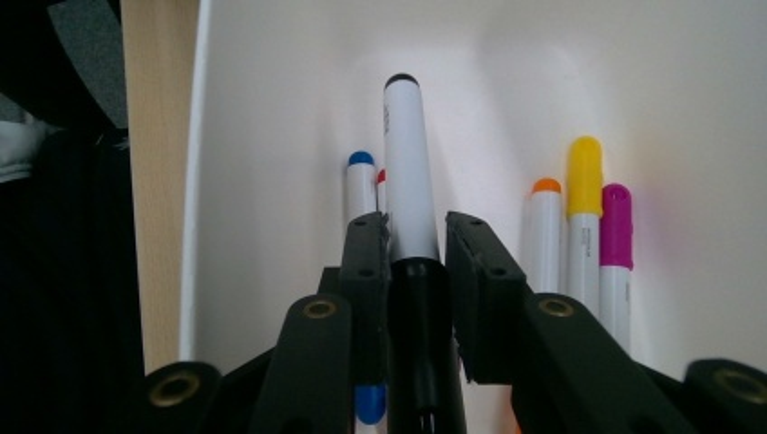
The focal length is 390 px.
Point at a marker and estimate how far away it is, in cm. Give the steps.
Position in the image: (615, 228)
Opposite edges: (602, 268), (633, 268)
Size in the image = 633 − 602 = 31 px
True size ≈ 1.5 cm
Depth = focal length × true size ÷ size in the image = 390 × 1.5 ÷ 31 = 18.9 cm
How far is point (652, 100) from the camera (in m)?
0.198
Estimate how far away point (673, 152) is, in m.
0.188
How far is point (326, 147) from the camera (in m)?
0.217
